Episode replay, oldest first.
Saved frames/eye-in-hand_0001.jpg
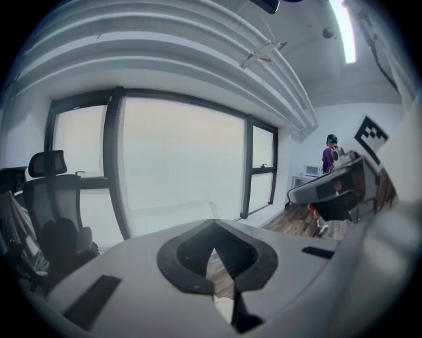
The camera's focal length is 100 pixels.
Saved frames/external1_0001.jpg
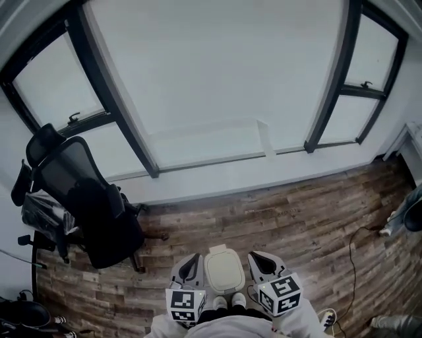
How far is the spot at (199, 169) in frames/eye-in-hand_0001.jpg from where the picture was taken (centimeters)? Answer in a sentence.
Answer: The camera is 118.1 centimetres from the spot at (199, 169) in frames/eye-in-hand_0001.jpg.
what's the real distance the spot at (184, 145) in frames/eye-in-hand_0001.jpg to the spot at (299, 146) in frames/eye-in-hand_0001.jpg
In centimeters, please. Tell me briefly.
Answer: Estimated: 294.3 centimetres.
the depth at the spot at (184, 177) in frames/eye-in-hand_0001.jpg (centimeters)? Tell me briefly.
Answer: Approximately 110.3 centimetres.
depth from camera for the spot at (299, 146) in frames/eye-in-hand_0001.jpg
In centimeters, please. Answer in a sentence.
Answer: The depth is 216.1 centimetres.
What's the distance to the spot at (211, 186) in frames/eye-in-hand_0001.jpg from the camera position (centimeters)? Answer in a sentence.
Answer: That's 127.7 centimetres.
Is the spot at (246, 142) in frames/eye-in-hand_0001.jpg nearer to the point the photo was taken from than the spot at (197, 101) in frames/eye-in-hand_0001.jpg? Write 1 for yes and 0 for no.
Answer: 0
